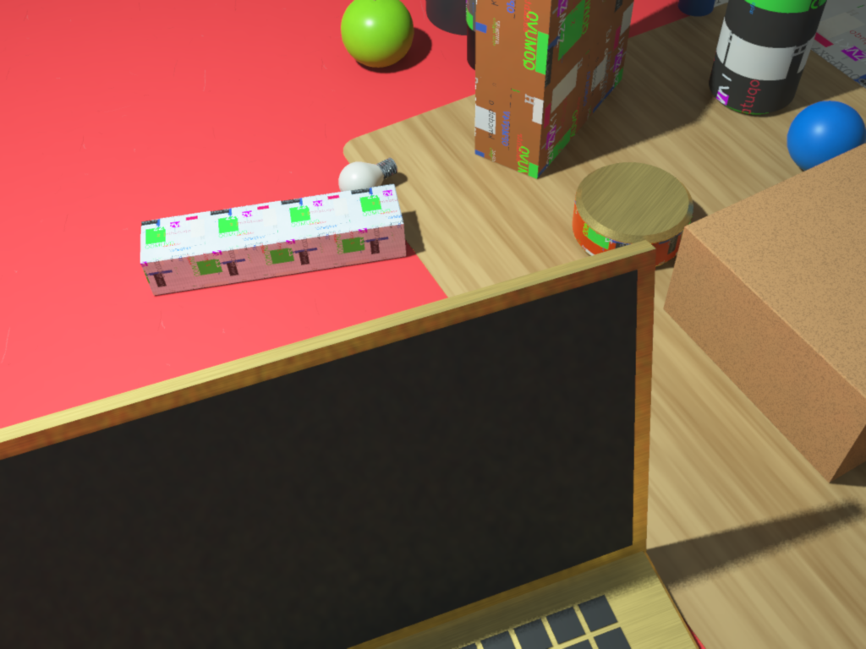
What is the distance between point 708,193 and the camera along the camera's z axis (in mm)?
715

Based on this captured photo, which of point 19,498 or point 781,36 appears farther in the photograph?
point 781,36

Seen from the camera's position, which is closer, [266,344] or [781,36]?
[266,344]

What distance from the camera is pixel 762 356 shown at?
561mm

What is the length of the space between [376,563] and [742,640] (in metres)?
0.21

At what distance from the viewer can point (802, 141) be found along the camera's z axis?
695 mm

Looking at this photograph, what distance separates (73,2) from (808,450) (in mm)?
797

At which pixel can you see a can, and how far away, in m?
[631, 209], 0.656 m

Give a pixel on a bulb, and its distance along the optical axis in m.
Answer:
[365, 175], 0.697 m

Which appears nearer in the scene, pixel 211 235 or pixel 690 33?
pixel 211 235

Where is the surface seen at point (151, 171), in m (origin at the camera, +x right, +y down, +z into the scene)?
(-0.231, -0.125, 0.751)

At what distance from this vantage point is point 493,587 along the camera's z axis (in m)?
0.49

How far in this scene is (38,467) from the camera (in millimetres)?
357

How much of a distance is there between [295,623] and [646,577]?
0.19 m

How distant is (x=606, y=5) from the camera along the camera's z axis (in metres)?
0.70

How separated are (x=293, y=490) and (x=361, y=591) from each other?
0.08 metres

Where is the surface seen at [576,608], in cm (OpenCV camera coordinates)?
(7.8, 15.4, 49.8)

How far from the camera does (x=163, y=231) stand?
2.150 ft

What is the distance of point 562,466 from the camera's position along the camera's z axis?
1.495ft
